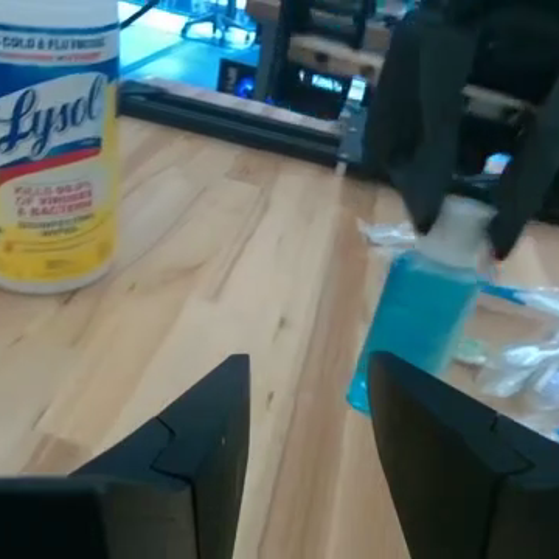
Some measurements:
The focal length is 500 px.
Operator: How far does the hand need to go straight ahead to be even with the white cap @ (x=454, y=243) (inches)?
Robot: 2.8in or so.
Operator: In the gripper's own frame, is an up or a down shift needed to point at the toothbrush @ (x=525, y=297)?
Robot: Go down.
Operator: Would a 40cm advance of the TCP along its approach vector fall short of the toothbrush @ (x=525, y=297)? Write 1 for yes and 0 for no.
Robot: 0
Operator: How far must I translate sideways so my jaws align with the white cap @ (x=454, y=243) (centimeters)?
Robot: Roughly 5.3cm right for the white cap @ (x=454, y=243).
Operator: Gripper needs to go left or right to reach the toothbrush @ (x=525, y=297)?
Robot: Hmm, right.
